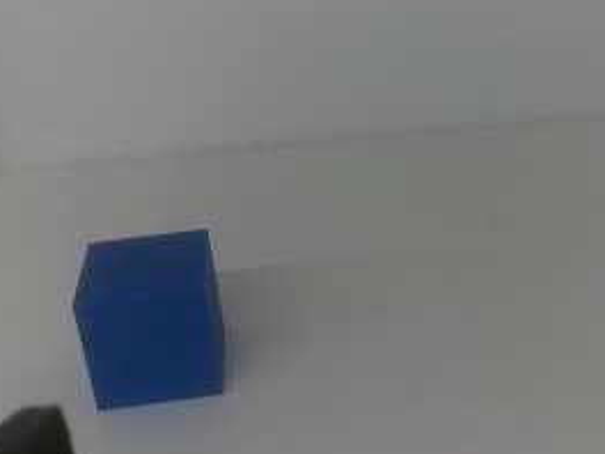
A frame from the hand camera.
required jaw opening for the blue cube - 2.1 inches.
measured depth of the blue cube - 15.7 inches.
